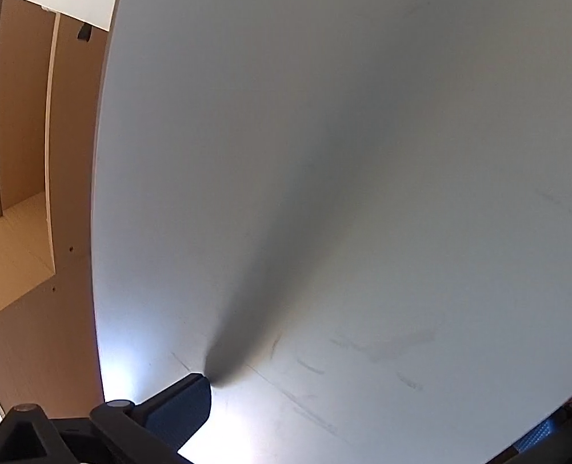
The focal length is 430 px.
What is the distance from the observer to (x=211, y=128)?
0.097 meters

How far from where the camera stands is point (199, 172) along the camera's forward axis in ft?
0.337

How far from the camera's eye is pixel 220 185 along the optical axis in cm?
10.0

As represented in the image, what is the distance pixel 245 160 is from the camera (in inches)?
3.68

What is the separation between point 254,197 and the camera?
95 mm

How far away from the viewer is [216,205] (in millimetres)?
102

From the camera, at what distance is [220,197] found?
0.331 feet
